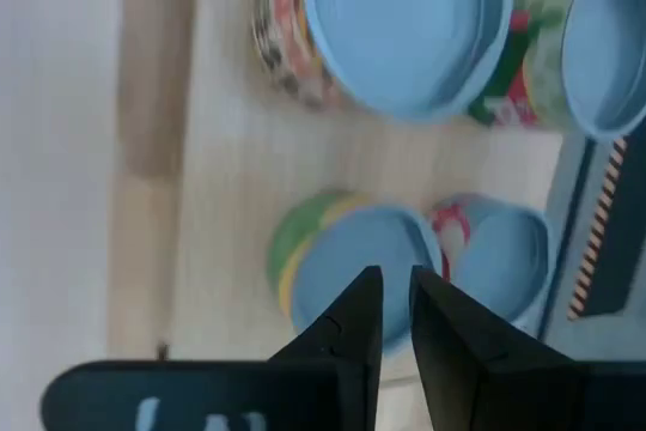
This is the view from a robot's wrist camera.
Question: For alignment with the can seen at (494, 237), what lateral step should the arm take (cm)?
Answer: About 5.3 cm to the right, I think.

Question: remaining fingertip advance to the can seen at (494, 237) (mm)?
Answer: Estimated 70 mm.

